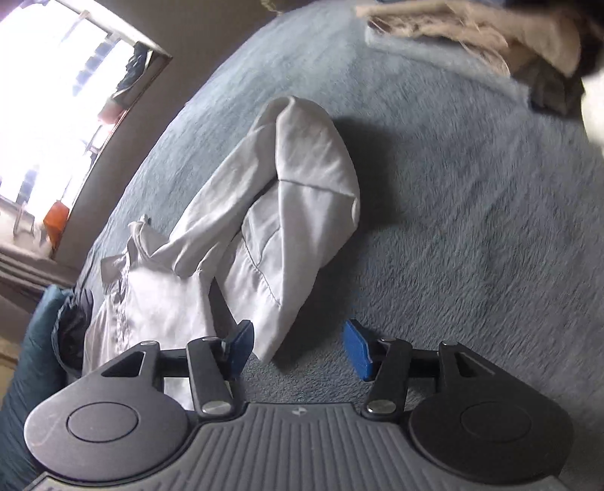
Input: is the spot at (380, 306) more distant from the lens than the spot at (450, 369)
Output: Yep
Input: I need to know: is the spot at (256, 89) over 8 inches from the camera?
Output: Yep
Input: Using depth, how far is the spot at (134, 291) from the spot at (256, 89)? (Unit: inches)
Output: 15.0 inches or so.
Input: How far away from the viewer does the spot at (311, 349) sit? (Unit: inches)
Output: 6.7 inches, roughly.
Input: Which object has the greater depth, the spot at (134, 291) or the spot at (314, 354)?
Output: The spot at (134, 291) is deeper.
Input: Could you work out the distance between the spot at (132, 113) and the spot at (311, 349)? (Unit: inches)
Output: roughly 62.3 inches
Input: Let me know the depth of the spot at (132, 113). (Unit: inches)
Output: About 45.8 inches from the camera.
